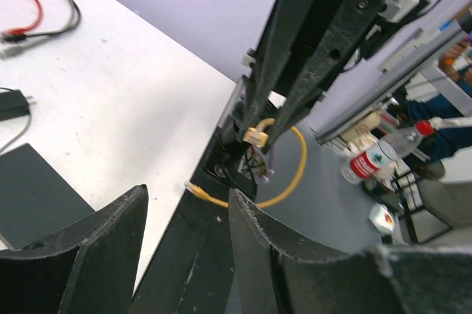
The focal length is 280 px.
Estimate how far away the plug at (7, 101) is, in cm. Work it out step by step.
Real size ≈ 4.2 cm
Opposite edges: (7, 91), (9, 118)
Apparent size = √((9 − 7)² + (118 − 91)²) = 27 px
Depth = focal length × real size ÷ apparent size = 280 × 4.2 ÷ 27 = 43.6 cm
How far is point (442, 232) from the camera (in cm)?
211.1
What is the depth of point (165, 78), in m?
0.66
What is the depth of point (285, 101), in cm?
19.9
